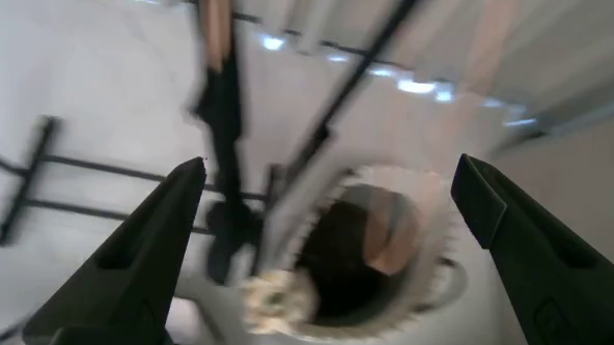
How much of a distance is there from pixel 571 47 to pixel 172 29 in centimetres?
144.0

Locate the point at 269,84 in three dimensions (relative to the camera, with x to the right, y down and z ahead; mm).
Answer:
(-143, -333, 1278)

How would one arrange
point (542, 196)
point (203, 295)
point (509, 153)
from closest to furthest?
point (203, 295), point (542, 196), point (509, 153)

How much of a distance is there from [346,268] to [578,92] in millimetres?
1168

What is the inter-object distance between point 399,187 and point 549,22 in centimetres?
74.2

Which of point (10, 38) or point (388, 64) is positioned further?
point (388, 64)

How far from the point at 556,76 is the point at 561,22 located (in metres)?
0.33

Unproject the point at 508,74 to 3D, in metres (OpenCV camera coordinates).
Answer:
(0.830, -0.405, 1.380)

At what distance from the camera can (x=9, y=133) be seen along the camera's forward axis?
1.01 meters

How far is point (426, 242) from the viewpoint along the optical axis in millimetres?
870

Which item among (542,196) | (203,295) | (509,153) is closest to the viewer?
(203,295)

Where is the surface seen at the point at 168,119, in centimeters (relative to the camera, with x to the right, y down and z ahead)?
(-47.2, -18.0, 114.3)

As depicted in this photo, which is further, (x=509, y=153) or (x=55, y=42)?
(x=509, y=153)

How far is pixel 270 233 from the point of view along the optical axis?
113.3 cm

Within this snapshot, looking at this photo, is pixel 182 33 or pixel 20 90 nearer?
pixel 20 90

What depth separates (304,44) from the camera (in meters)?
1.30

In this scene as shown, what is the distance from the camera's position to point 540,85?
1.41 m

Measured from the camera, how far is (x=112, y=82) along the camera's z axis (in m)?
1.13

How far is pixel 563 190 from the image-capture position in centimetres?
111.5

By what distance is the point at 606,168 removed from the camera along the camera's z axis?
1.01 metres

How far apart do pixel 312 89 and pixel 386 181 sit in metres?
0.59

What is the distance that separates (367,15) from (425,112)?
0.47 m

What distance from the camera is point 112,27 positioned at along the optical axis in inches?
46.62
